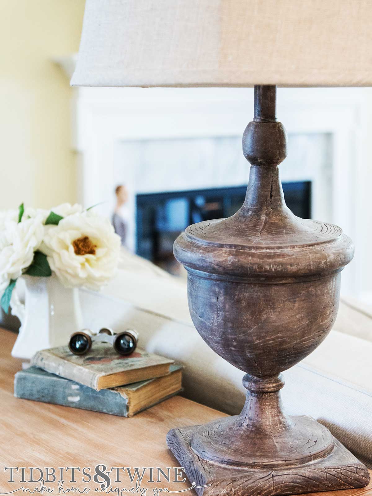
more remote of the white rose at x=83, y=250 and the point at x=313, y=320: white rose at x=83, y=250
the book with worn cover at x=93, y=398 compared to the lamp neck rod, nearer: lamp neck rod
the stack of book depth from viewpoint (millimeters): 1086
